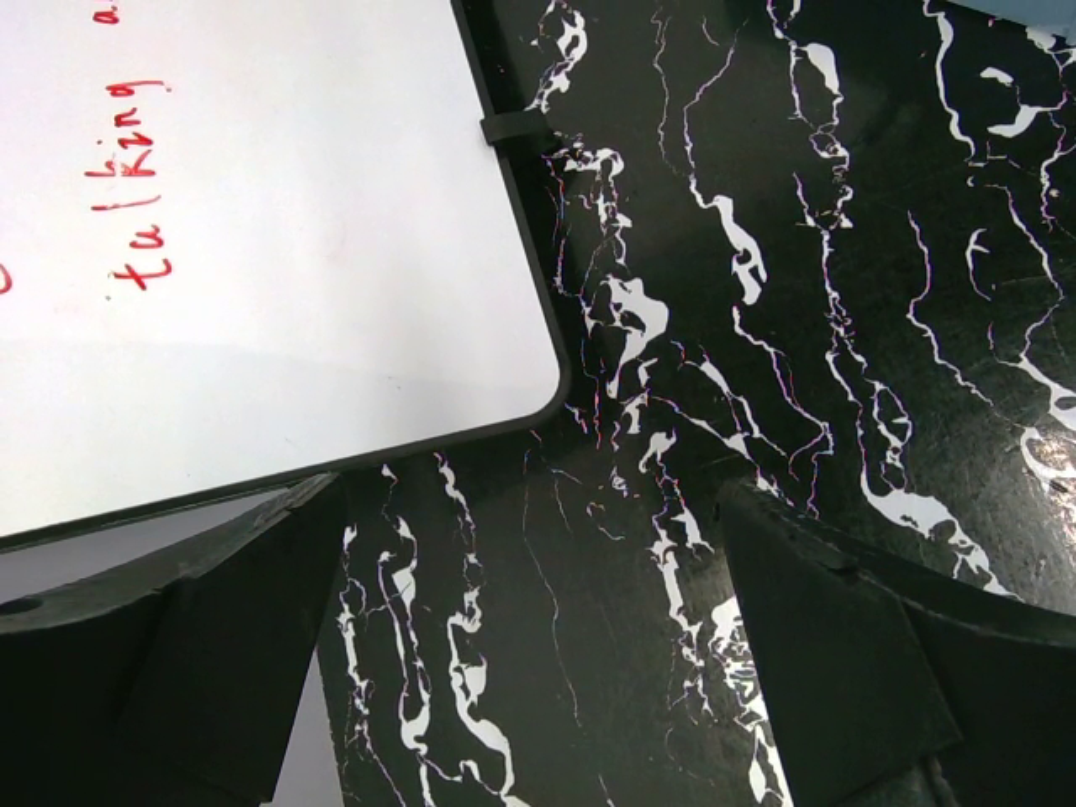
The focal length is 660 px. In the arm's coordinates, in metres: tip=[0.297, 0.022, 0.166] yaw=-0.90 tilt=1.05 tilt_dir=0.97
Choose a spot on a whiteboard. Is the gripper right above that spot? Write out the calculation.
Whiteboard: pixel (293, 290)
Spot straight below the gripper: (695, 490)
Error right in the image ≈ -0.148 m
Error up in the image ≈ 0.083 m
Image right, in the arm's axes = (cos(yaw), sin(yaw)) = (cos(-0.90), sin(-0.90)) = (0.622, -0.783)
Image up, in the arm's axes = (-sin(yaw), cos(yaw)) = (0.783, 0.622)
Move = error right × image right + error up × image up = -0.148 × (0.622, -0.783) + 0.083 × (0.783, 0.622) = (-0.027, 0.168) m
New position = tip + move = (0.297, 0.022) + (-0.027, 0.168) = (0.270, 0.190) m
Length of the move = √((-0.027)² + 0.168²) = 0.170 m
Lined up (within 0.02 m)? 0.170 ≥ 0.02, so no
